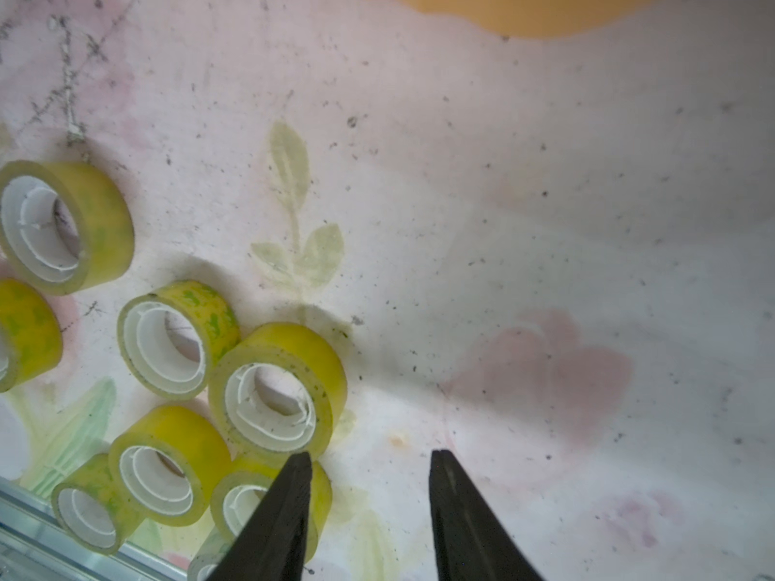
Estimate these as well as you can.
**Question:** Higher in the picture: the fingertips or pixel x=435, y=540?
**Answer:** The fingertips.

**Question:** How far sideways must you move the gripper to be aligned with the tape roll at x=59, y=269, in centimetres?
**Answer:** Left: 12.0 centimetres.

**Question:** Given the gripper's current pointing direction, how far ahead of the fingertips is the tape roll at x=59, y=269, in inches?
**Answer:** About 2.0 inches.

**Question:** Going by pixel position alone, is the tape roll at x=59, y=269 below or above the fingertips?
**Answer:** Above.

